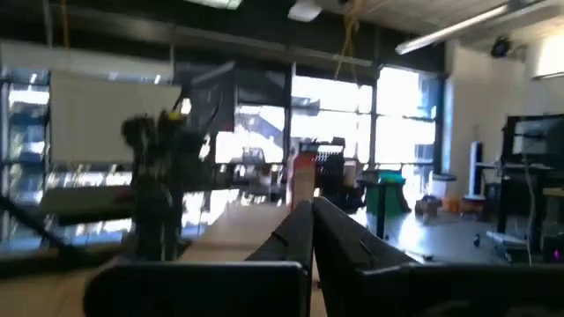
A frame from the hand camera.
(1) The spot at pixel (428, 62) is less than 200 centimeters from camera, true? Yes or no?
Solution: No
